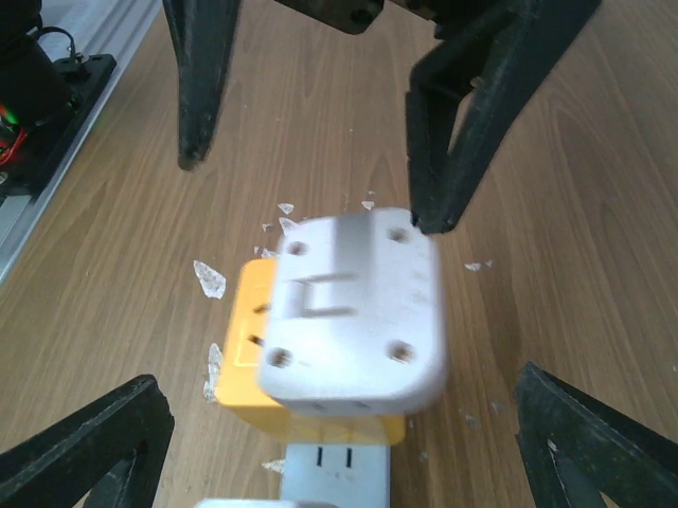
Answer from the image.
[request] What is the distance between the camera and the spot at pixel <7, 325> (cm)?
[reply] 26.5 cm
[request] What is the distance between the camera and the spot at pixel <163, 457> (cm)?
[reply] 9.3 cm
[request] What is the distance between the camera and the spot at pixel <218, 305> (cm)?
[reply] 25.7 cm
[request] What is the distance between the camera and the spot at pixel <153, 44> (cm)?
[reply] 46.2 cm
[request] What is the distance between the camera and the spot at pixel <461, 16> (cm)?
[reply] 14.4 cm
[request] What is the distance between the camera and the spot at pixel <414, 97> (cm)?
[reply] 15.3 cm
